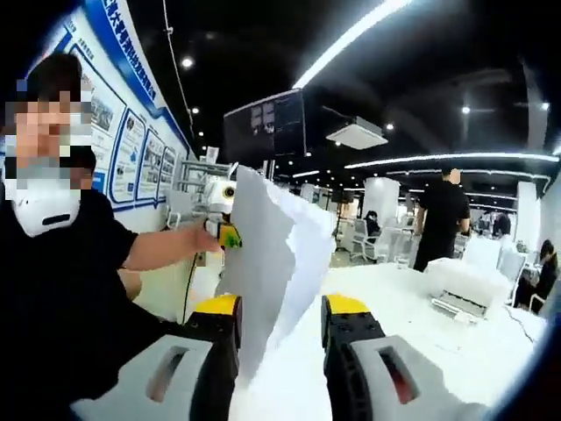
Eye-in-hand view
Now determine: point (x=387, y=354) or point (x=434, y=173), which is farther from the camera?
=> point (x=434, y=173)
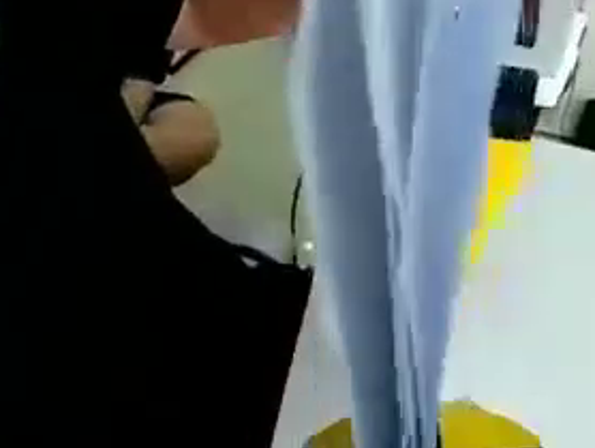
Now determine: point (x=506, y=221) or point (x=454, y=397), which is farther from the camera?
=> point (x=506, y=221)
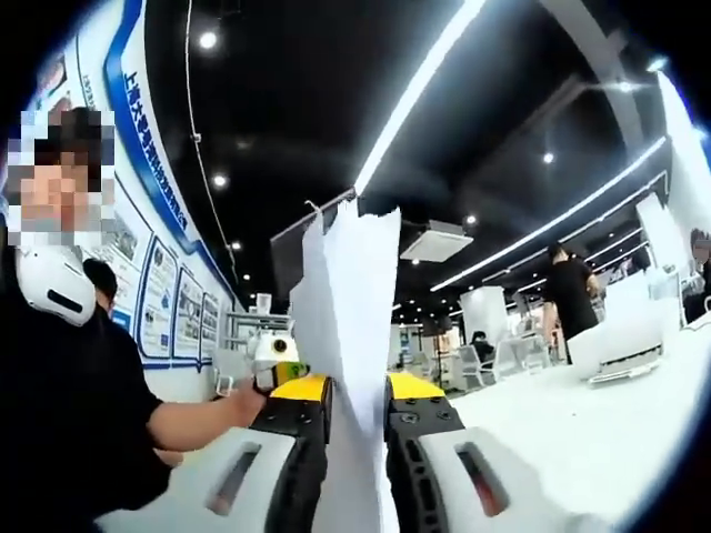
Now determine: point (x=517, y=182) or point (x=411, y=365), which is farther from the camera?
=> point (x=411, y=365)
